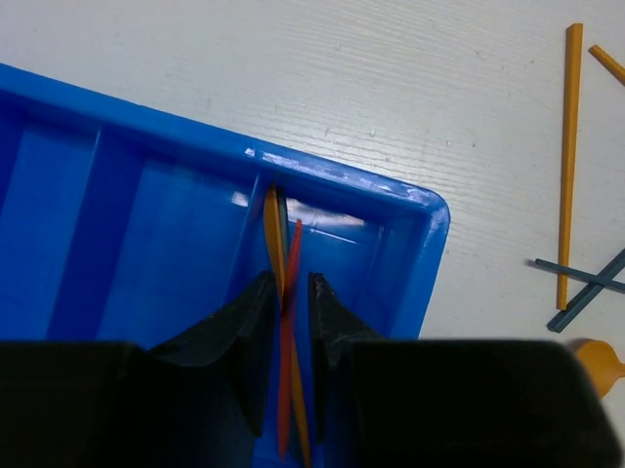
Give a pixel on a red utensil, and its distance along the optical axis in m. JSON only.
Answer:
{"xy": [289, 370], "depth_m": 0.247}

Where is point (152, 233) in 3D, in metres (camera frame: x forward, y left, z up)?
(0.249, 0.099, 0.003)

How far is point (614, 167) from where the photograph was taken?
25.4 cm

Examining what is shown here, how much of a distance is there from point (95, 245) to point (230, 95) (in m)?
0.13

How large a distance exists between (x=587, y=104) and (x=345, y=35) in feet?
0.55

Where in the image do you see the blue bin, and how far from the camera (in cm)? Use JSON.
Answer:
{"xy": [342, 180], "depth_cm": 16.9}

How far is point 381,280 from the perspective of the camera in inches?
8.71

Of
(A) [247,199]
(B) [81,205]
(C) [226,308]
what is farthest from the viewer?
(A) [247,199]

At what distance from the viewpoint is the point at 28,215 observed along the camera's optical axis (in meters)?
0.25

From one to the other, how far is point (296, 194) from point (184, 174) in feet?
0.24

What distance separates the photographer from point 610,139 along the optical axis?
0.25m

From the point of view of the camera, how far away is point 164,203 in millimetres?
248

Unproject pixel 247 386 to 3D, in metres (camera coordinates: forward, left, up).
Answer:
(0.081, 0.012, -0.032)

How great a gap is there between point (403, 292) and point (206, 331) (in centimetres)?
11.1

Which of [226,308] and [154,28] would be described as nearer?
[226,308]

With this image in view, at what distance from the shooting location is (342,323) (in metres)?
0.09

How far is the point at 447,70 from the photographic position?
25.1 cm

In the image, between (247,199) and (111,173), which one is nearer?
(111,173)

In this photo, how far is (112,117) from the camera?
0.547ft
